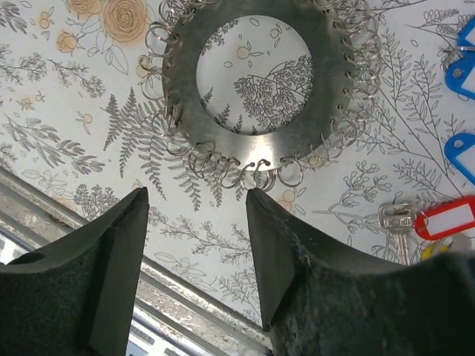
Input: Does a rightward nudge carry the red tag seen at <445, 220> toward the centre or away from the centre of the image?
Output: away from the centre
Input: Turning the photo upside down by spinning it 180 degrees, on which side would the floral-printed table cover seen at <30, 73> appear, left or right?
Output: right
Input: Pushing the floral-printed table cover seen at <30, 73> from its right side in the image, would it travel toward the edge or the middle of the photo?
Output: the edge
